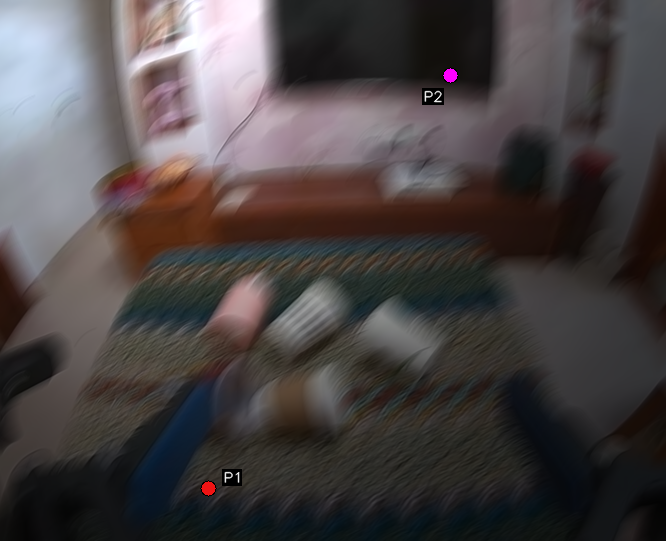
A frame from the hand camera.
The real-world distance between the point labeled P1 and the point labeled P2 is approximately 68.3 inches.
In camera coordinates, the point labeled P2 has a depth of 54.2 inches.
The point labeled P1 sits 11.7 inches from the camera.
